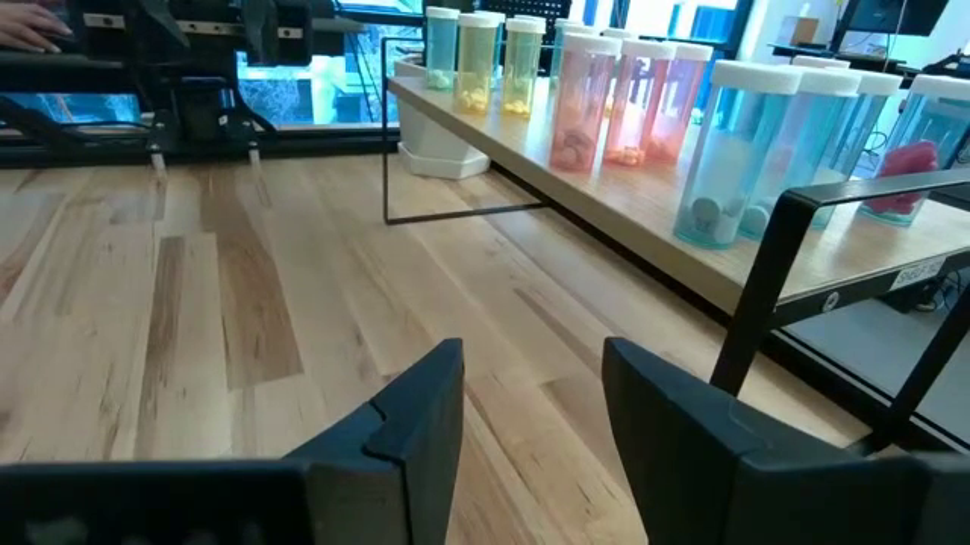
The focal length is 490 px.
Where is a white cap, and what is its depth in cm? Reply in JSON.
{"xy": [763, 77], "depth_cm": 15.0}
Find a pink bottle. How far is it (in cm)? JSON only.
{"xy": [591, 52], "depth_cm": 21.5}
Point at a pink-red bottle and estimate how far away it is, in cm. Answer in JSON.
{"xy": [685, 74], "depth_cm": 25.4}
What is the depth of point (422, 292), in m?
0.405
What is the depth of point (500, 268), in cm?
45.7
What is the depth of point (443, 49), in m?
0.395
